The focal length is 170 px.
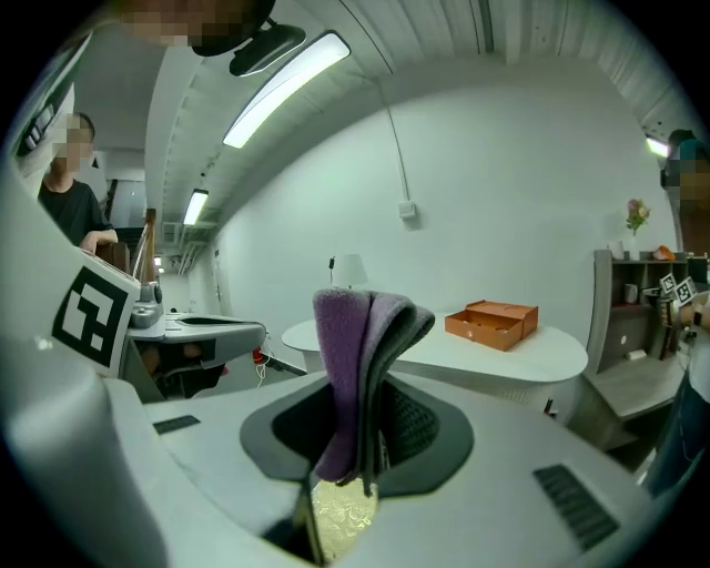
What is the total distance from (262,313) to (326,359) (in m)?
2.155

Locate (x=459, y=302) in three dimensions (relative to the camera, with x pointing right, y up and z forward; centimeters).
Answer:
(53.9, -7.6, 79.8)

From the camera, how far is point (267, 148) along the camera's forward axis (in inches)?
58.49

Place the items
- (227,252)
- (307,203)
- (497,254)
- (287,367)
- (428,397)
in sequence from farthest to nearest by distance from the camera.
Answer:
(227,252)
(287,367)
(307,203)
(497,254)
(428,397)

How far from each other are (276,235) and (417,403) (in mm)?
1806

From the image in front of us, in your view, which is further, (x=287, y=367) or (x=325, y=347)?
(x=287, y=367)

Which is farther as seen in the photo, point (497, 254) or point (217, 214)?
point (217, 214)

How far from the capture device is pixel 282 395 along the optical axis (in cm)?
6.7

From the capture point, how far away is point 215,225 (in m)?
2.731

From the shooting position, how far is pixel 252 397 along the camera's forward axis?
0.203 feet

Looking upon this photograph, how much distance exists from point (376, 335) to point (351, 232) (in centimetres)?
109.2

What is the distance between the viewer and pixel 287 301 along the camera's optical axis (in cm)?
156.1

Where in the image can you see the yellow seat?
[341, 514]

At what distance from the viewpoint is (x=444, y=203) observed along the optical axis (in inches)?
30.59

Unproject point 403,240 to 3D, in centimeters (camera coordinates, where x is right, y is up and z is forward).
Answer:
(26.5, 27.3, 92.3)

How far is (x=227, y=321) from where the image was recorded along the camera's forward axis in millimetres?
156

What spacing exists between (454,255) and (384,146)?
825mm

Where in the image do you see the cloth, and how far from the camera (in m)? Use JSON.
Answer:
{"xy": [357, 350], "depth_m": 0.085}

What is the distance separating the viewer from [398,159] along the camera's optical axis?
0.861 metres
